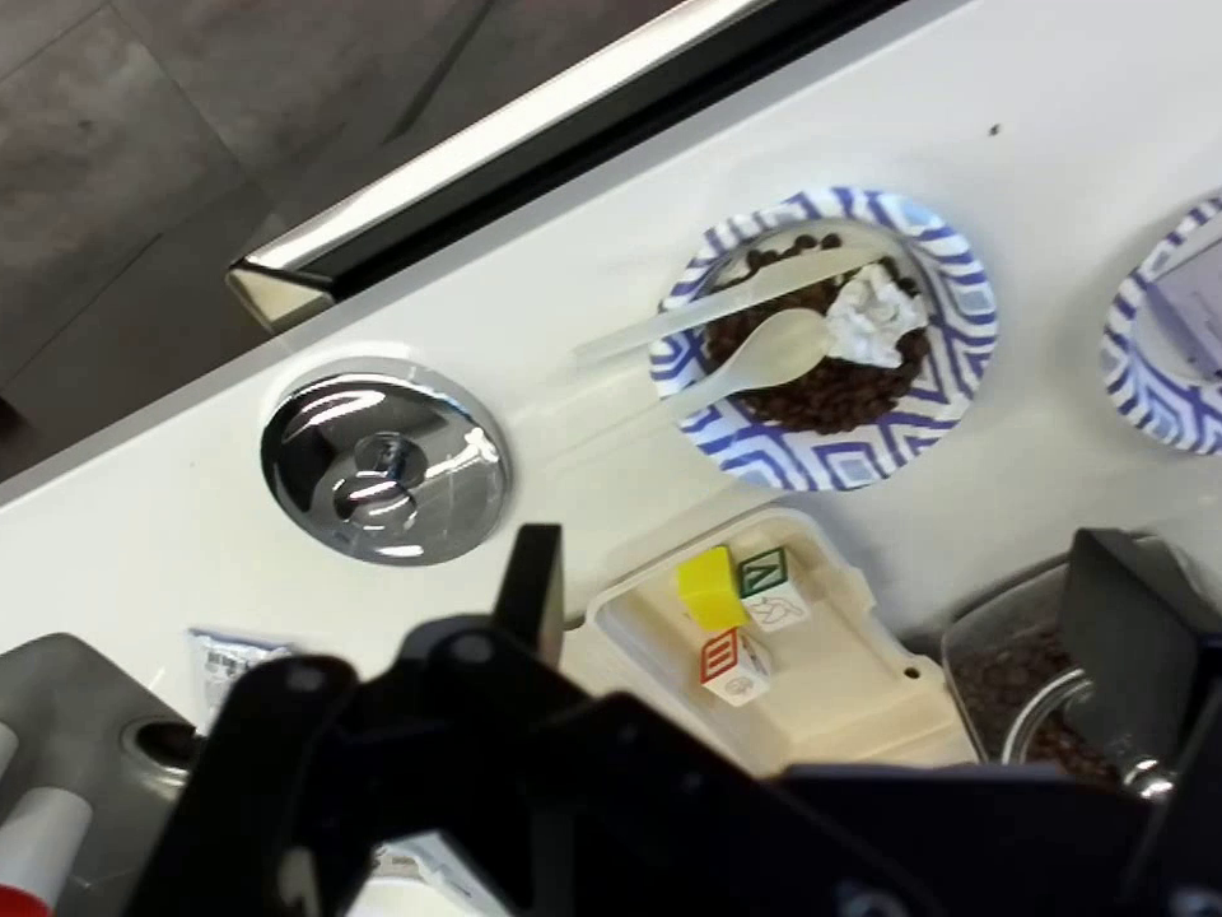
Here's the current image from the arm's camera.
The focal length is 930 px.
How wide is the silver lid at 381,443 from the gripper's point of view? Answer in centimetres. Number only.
12.5
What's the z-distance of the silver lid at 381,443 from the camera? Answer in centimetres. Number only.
47.7
